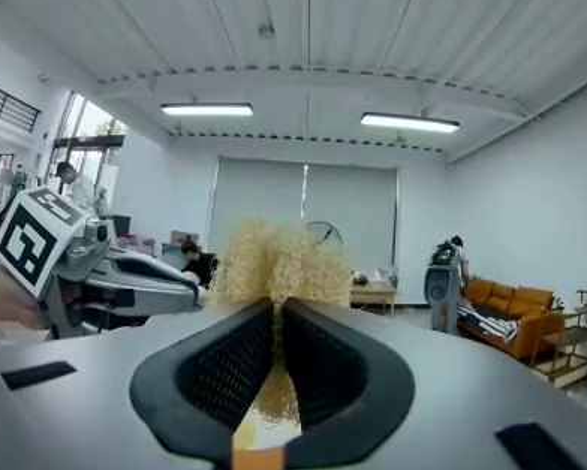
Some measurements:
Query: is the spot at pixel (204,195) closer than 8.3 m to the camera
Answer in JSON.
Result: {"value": true}
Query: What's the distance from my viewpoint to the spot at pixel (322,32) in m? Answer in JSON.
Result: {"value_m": 1.3}
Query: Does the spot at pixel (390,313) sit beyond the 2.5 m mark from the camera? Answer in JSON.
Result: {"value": true}
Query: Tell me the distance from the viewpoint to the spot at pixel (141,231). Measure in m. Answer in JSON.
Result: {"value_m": 3.7}
